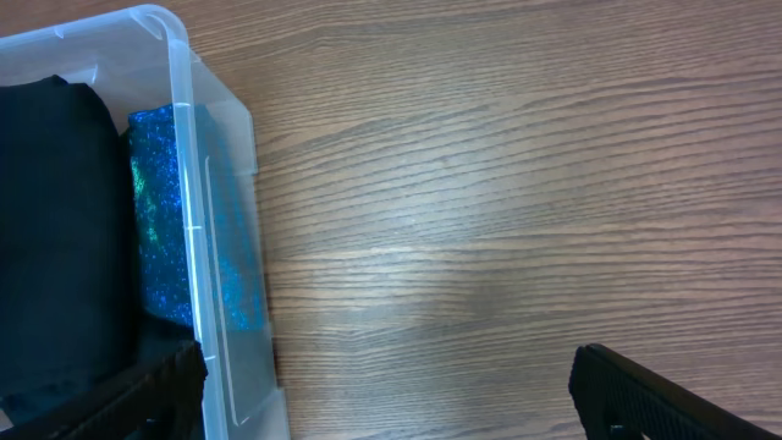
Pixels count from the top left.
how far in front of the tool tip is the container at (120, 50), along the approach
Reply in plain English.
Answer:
The container at (120, 50) lies ahead of the gripper tips, along the gripper axis, by 24.1 cm.
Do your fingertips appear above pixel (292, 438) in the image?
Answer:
Yes.
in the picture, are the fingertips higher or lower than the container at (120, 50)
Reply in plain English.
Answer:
The fingertips are lower in the picture.
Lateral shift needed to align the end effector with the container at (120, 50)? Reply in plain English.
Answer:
The lateral shift required before the jaws line up with the container at (120, 50) is 19.8 cm left.
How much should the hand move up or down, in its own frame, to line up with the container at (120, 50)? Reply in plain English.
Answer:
For the arm to point straight at the container at (120, 50), its up/down shift in the gripper's own frame is 6.4 cm up.
